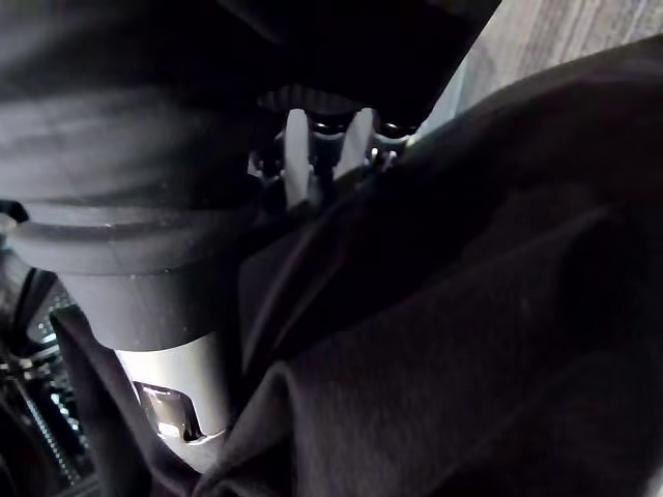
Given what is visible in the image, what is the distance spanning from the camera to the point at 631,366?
0.185ft

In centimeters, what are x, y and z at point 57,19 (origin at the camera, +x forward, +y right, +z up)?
(3.2, -2.8, 2.6)

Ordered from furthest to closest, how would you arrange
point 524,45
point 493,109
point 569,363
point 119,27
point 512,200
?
point 524,45, point 493,109, point 512,200, point 569,363, point 119,27

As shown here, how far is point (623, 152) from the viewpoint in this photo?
3.76 inches

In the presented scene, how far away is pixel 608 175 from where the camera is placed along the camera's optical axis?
90mm

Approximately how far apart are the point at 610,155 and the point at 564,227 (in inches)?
1.75

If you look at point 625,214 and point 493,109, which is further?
point 493,109

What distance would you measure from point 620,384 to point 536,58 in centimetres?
44.3

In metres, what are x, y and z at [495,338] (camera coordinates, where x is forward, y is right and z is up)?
(0.061, 0.034, -0.015)

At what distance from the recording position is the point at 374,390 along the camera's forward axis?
0.06 m

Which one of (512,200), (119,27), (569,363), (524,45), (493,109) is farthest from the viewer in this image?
(524,45)

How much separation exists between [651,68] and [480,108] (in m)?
0.08

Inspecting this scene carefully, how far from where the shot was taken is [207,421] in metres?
0.07

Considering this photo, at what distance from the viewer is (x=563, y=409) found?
53 millimetres

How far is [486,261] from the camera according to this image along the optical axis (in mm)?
75

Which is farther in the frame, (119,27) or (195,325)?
(195,325)

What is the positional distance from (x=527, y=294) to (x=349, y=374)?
41mm

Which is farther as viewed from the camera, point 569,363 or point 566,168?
point 566,168

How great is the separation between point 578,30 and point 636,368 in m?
0.44

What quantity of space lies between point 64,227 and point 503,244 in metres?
0.09

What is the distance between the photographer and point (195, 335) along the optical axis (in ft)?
0.20

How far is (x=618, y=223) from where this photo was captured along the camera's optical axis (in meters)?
0.07

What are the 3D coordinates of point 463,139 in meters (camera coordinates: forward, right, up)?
(0.114, 0.052, 0.045)
